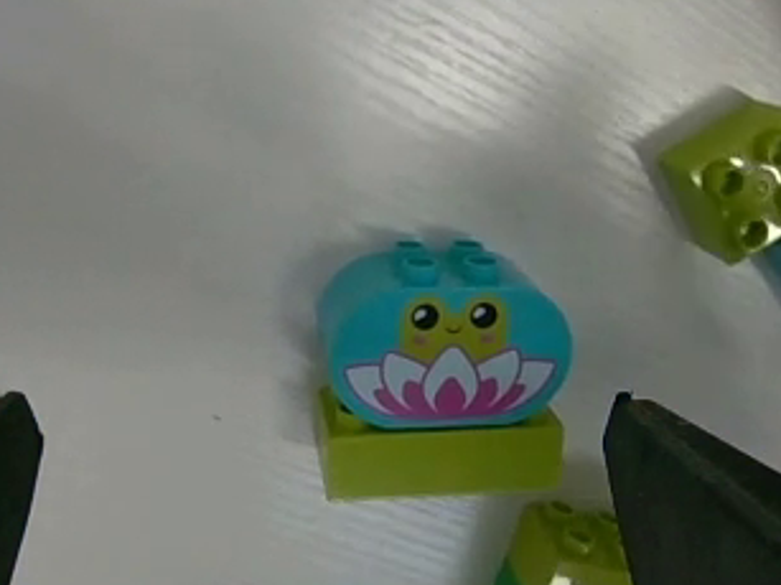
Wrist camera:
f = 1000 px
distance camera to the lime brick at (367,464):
0.260 m
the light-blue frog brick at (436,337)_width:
0.063 m
